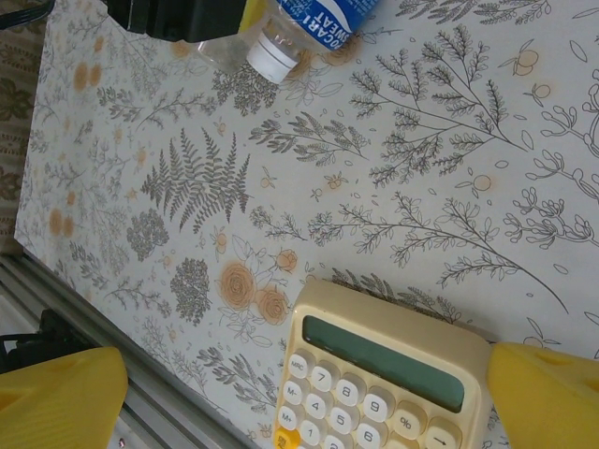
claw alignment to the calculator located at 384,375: Right: 5 centimeters; down: 10 centimeters
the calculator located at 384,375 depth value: 21 centimeters
